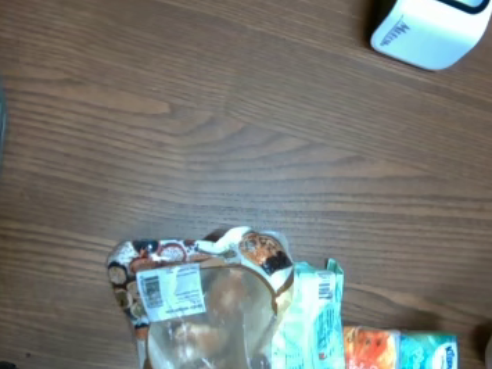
Prompt: From where this photo was taken, how far away is the white barcode label located at [172, 294]? Give it in millimeters. A rough figure will do. Leave out the unit.
Response: 337

Prompt: For a 80 mm opening, is the white barcode label located at [172, 294] narrow enough? True or false?
Response: true

Prompt: Can you tell how far the teal packet located at [427, 368] is from the camera? Give it in millimeters. A rough figure will do. Leave out the unit.
Response: 400

